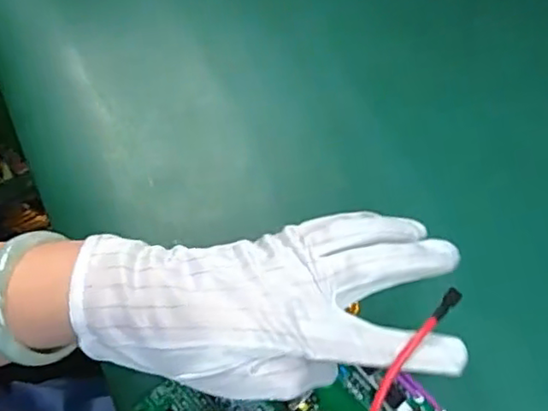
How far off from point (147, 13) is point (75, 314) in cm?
30.7

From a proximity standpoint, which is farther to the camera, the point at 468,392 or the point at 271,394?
the point at 468,392

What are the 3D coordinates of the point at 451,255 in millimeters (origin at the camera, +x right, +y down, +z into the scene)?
(96, 27, 325)

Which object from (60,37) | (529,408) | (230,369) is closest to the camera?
(230,369)

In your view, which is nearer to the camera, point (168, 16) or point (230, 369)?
point (230, 369)

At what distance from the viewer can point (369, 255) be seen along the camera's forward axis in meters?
0.32

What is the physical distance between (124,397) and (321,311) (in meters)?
0.15

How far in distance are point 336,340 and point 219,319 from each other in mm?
58

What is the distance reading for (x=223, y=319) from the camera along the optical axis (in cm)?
30.3

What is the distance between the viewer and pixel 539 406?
410 mm

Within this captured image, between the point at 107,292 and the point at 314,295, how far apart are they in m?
0.10

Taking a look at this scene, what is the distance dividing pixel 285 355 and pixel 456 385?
18.5cm

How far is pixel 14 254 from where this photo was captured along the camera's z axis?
0.34 meters

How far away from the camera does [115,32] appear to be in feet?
1.74

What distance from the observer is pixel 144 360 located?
30.9 centimetres

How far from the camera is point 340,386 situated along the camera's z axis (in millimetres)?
384

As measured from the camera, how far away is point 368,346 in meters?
0.30

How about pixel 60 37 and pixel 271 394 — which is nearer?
pixel 271 394

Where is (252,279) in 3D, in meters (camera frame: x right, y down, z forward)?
(-0.010, 0.038, 0.316)

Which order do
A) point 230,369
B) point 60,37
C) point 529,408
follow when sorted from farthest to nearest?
point 60,37, point 529,408, point 230,369

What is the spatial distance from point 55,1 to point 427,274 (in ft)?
1.29

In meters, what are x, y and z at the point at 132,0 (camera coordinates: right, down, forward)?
(-0.116, -0.171, 0.538)

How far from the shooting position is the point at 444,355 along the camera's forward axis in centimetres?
30.1
